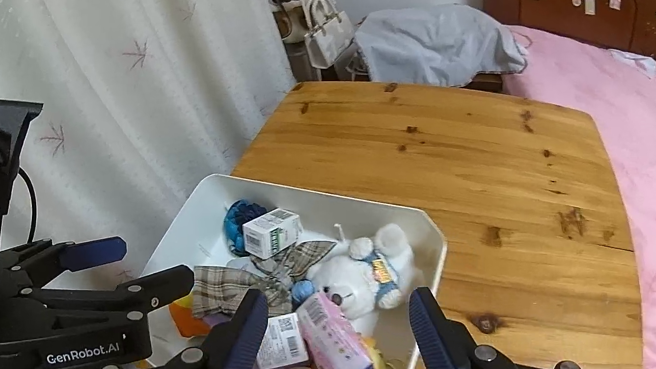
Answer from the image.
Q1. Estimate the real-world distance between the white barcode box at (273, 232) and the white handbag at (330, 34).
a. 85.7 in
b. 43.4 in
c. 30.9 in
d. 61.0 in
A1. c. 30.9 in

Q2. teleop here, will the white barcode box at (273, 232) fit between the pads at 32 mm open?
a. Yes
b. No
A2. b. No

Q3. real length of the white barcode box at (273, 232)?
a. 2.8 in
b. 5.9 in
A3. a. 2.8 in

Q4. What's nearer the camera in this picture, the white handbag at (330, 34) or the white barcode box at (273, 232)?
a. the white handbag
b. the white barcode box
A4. b. the white barcode box

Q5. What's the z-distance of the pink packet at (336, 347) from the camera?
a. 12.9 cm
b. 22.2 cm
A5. b. 22.2 cm

